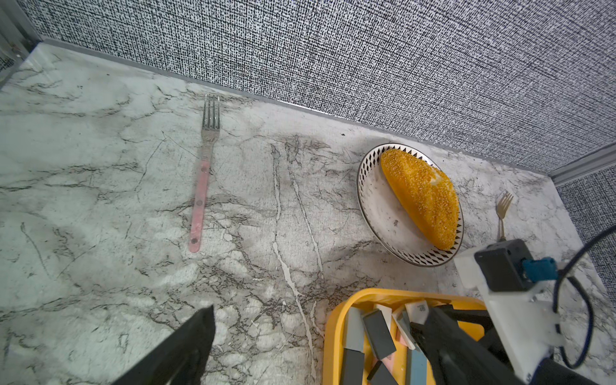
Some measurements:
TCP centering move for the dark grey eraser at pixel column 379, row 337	Right by 3.0 inches, then down by 6.5 inches.
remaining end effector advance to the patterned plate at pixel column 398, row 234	8.6 inches.
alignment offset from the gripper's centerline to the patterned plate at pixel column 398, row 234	Right by 5.3 inches, then down by 4.7 inches.
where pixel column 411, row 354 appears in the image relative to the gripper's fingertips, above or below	Below.
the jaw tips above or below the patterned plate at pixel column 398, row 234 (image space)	Below.
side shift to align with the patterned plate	Right by 5.3 inches.
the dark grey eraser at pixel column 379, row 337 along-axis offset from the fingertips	3.7 inches.
